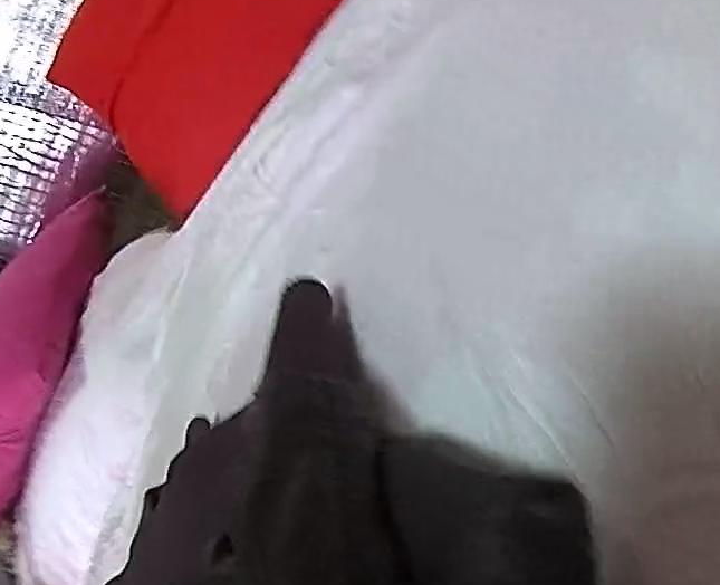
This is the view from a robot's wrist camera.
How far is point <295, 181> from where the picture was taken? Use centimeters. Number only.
45.0
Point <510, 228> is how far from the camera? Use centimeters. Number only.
24.2
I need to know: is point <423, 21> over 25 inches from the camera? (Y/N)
N
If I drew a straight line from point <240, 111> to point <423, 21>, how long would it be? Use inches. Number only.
13.9
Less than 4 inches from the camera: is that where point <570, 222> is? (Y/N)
N
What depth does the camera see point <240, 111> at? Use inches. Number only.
27.9
